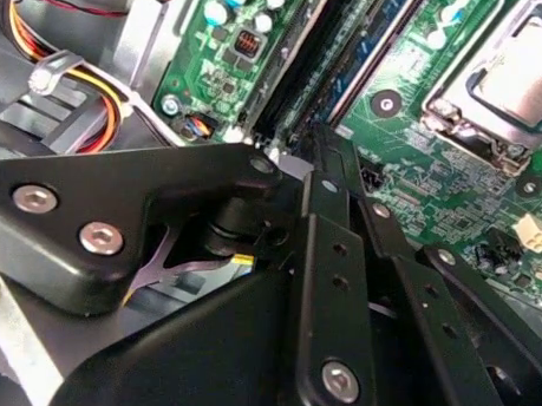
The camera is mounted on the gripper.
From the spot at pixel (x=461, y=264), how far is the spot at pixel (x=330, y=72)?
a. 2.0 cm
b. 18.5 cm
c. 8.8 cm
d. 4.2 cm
c
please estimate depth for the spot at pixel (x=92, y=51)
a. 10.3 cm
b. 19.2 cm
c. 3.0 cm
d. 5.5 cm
b
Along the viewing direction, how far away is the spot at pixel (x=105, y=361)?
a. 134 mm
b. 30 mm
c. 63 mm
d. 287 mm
c
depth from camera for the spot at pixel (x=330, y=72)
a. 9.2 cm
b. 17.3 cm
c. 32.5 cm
b
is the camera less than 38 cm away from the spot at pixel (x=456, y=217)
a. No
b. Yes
b
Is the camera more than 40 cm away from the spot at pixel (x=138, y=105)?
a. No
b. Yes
a
